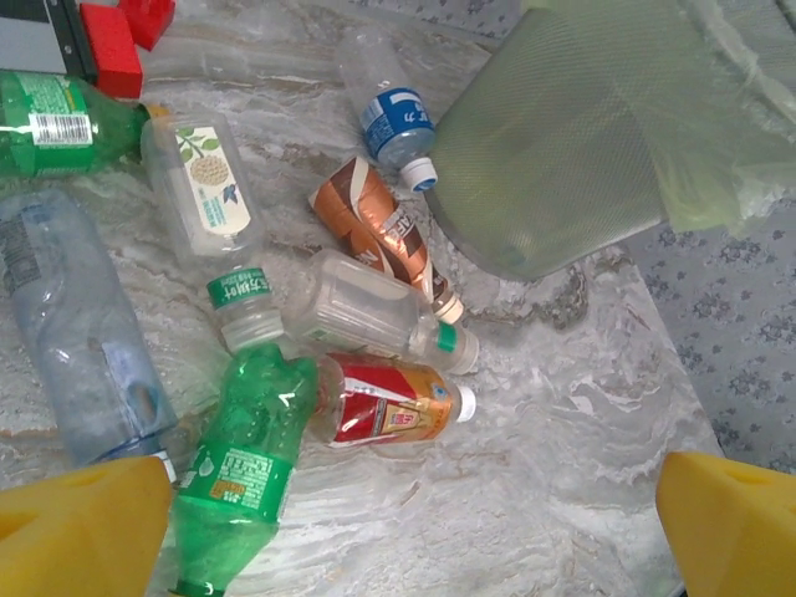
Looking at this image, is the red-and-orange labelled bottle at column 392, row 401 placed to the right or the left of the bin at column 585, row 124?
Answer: left
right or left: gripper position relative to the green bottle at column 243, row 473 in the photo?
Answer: right
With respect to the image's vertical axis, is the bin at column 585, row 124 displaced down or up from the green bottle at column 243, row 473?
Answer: up
